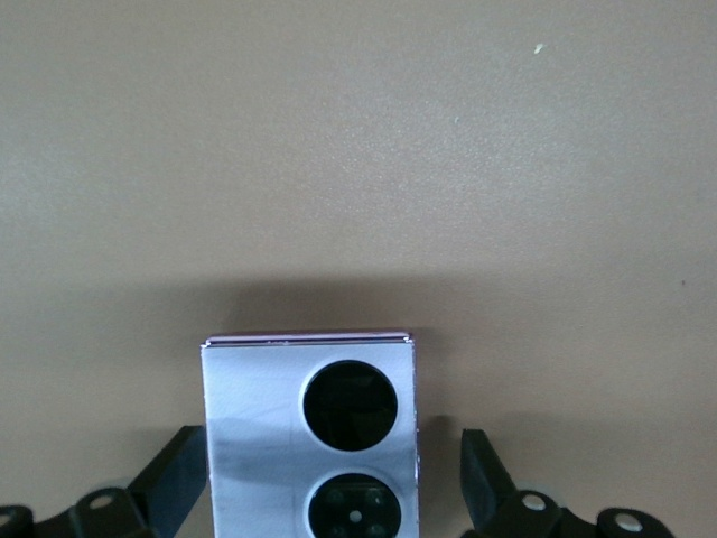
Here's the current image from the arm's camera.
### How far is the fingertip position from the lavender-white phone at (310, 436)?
About 21 mm.

